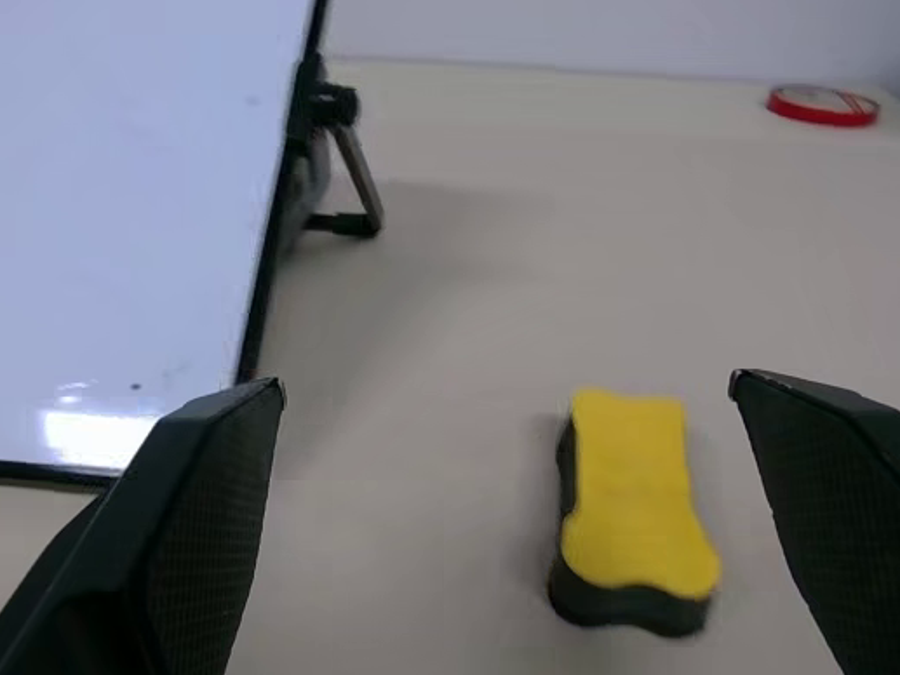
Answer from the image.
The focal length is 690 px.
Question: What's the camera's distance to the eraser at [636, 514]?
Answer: about 17.0 cm

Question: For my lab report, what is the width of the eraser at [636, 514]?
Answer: about 3.4 cm

